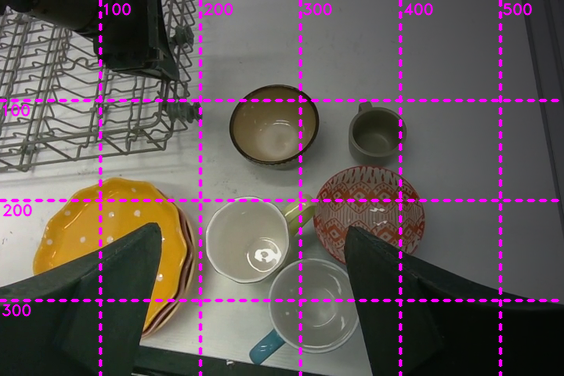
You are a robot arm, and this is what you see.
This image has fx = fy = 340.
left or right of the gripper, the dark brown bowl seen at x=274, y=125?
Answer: right
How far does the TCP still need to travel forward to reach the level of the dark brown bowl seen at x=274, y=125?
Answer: around 290 millimetres
